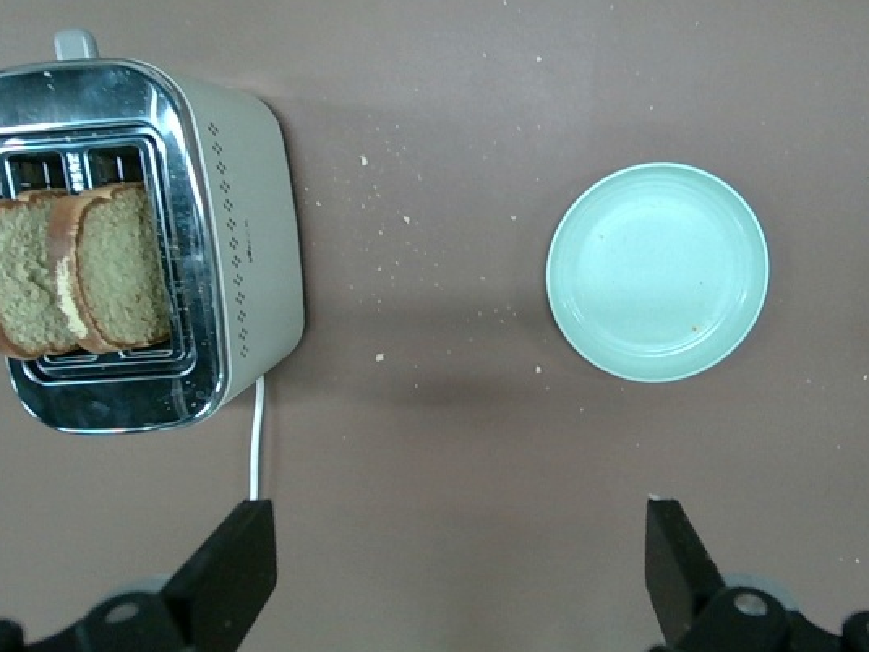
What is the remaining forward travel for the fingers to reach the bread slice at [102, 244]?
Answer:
Approximately 22.3cm.
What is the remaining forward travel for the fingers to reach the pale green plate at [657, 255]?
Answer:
Approximately 41.7cm.
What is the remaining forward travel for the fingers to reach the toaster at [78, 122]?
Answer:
Approximately 24.2cm.
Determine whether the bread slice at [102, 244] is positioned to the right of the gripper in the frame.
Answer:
No.
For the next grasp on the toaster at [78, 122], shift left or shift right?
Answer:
Left.
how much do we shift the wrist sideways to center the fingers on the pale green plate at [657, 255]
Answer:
Right by 15.1cm.
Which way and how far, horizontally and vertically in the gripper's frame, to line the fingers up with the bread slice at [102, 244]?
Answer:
Left by 23.5cm, up by 6.2cm.
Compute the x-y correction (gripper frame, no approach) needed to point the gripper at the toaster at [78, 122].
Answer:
Left by 25.8cm, up by 13.8cm.
